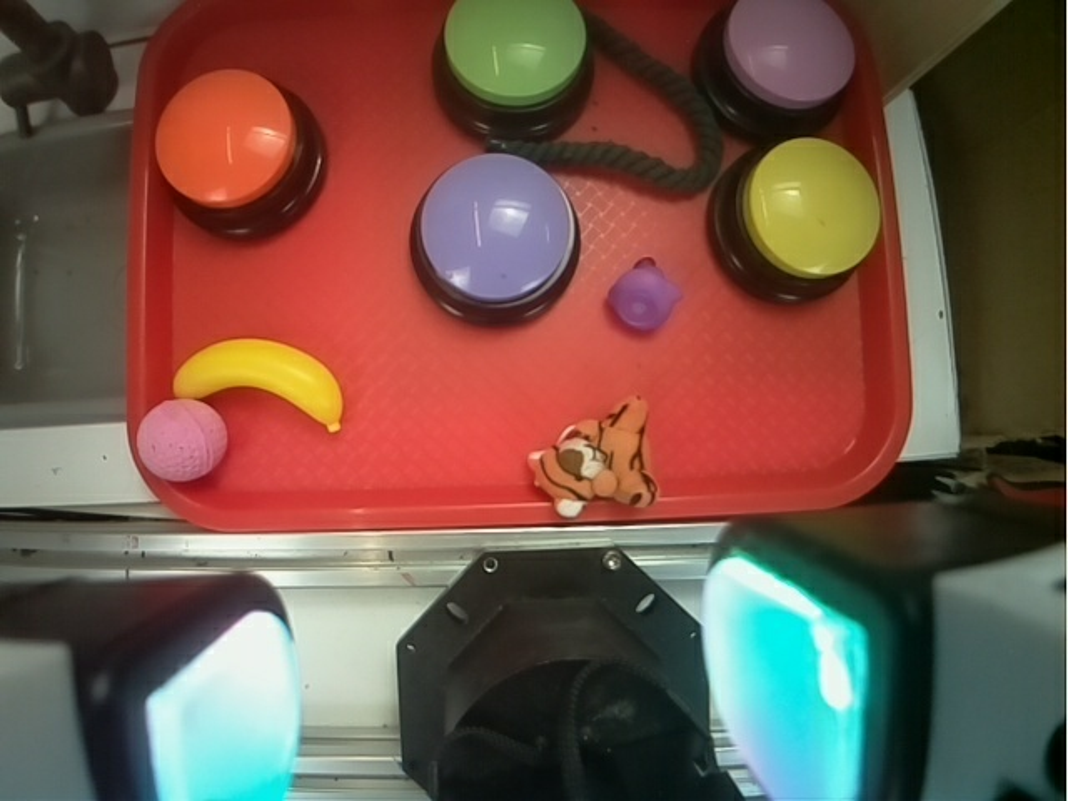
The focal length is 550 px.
(1) If the red tray at <384, 484> stays put, which way does the pink ball go to reach it, right or left?
Solution: right
(2) Is the pink ball less than 0.74 inches wide from edge to edge?
Solution: No.
